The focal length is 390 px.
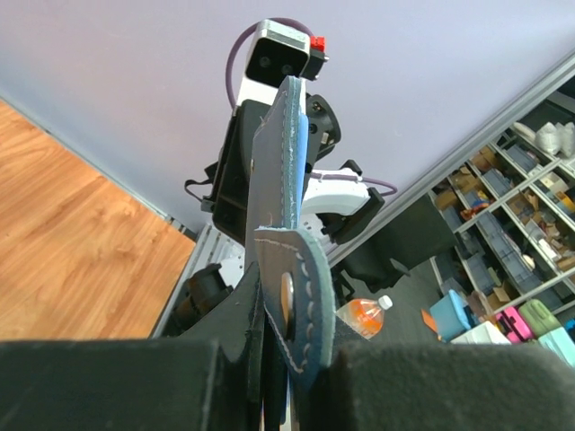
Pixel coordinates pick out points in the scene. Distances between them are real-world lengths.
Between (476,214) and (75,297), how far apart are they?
5.55 metres

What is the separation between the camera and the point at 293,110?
0.366 feet

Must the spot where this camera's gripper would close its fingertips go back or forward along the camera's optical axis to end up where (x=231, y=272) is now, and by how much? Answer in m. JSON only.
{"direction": "forward", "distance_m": 0.557}

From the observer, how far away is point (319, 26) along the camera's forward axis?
0.75 metres

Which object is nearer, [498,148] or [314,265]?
[314,265]

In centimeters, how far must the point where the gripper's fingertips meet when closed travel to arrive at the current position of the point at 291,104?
6.4

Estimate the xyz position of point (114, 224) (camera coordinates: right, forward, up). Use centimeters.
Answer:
(-35.3, 78.2, -1.8)

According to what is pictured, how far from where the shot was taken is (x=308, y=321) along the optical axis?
6.8 cm

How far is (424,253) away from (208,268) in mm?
2204

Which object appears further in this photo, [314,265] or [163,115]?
[163,115]

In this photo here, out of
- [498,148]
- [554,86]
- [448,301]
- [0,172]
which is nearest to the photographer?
[0,172]

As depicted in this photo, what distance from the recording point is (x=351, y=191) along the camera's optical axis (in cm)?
58.2

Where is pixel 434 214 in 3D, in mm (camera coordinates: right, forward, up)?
(1055, 2801, 9)

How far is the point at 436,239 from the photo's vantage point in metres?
2.66

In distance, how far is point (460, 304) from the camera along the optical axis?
4212 millimetres

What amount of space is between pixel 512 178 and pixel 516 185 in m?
0.17

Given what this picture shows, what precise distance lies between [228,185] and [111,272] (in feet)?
1.67

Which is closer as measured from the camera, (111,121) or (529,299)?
(111,121)

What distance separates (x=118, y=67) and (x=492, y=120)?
2.599 feet

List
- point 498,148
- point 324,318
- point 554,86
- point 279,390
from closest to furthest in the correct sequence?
point 324,318
point 279,390
point 554,86
point 498,148

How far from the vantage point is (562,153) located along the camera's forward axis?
513.4 centimetres

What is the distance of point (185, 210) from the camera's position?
974mm

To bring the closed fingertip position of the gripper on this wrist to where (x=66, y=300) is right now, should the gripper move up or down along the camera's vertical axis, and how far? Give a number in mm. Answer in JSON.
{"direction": "down", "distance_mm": 115}

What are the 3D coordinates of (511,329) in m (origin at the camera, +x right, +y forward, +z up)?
(2.322, 4.007, -1.179)

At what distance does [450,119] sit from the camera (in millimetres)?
820

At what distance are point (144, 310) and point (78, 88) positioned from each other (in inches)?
20.12

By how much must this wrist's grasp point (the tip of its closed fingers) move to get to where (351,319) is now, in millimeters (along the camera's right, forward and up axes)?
(160, 801, -234)
